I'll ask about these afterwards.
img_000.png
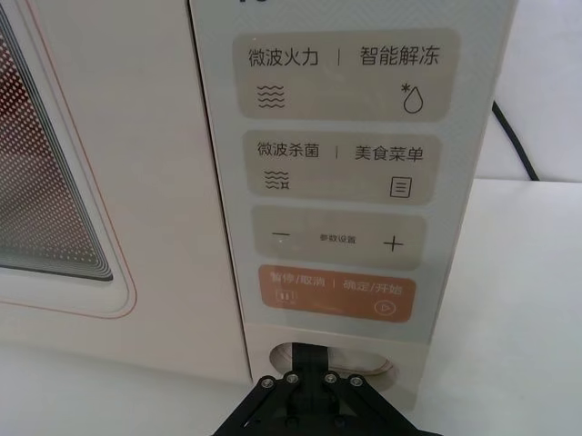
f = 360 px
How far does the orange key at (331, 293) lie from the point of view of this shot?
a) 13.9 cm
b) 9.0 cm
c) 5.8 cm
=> a
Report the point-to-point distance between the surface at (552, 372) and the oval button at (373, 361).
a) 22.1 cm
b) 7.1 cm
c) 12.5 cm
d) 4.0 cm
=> c
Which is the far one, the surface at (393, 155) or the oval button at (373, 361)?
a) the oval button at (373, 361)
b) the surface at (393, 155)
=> a
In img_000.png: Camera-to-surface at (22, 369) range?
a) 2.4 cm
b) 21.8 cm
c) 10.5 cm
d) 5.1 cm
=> b
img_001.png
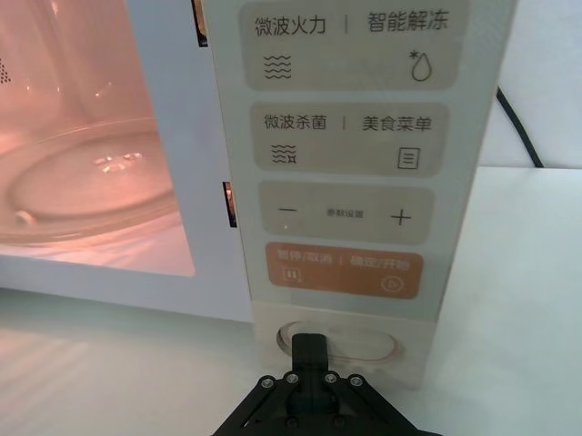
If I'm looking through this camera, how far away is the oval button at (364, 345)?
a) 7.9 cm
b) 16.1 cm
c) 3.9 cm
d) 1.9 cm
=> b
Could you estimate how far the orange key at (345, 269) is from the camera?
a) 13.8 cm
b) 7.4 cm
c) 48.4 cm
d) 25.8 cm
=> a
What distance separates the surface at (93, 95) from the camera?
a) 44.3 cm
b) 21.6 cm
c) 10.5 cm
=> a
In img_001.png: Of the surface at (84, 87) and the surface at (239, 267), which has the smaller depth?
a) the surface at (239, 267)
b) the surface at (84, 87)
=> a
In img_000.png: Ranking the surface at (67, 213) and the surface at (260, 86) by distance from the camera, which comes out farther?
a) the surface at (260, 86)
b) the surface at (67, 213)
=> b
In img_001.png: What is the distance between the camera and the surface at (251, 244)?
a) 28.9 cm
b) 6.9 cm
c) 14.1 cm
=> c
